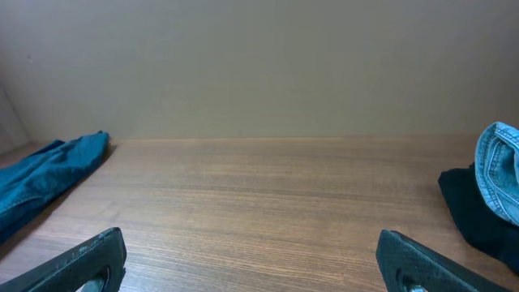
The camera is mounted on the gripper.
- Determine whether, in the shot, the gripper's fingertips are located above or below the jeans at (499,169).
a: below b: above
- a
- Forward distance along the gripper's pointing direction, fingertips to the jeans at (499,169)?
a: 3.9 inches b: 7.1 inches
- b
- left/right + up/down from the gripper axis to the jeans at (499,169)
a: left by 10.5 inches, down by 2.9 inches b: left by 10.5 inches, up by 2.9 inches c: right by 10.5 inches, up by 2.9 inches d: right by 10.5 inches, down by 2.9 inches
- d
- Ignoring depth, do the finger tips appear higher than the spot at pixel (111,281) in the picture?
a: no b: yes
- b
